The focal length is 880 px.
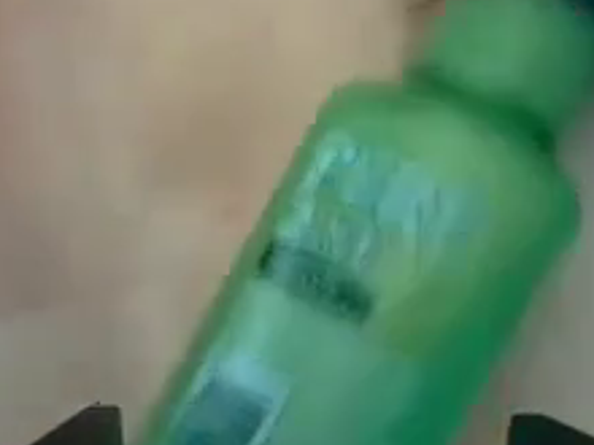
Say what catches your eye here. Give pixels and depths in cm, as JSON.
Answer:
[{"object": "small bottle", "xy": [344, 422], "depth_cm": 12.2}]

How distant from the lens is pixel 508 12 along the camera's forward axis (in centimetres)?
13.2

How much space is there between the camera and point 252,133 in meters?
0.180

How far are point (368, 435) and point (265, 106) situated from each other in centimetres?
8.1

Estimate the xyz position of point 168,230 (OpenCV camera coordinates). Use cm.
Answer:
(-2.7, 0.2, 17.8)

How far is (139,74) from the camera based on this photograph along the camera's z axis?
183 millimetres

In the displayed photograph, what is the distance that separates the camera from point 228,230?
177 millimetres

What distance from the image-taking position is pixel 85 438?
0.092m

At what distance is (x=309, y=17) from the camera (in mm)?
183

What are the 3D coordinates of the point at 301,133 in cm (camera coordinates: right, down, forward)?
(0.0, -1.8, 18.0)

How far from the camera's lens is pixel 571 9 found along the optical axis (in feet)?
0.439

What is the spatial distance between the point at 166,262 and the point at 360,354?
6.6 cm

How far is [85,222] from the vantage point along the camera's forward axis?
7.07 inches

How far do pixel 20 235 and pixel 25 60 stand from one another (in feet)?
0.123
